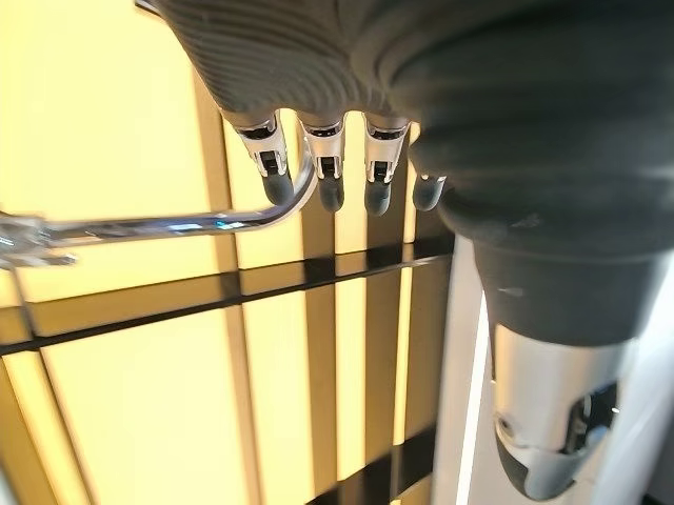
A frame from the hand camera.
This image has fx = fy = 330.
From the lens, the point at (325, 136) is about 5.6 inches away.
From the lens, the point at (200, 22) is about 2.6 inches away.
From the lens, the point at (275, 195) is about 7.1 inches away.
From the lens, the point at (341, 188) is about 7.4 inches away.
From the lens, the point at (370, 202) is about 8.0 inches away.
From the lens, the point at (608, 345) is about 2.4 inches away.
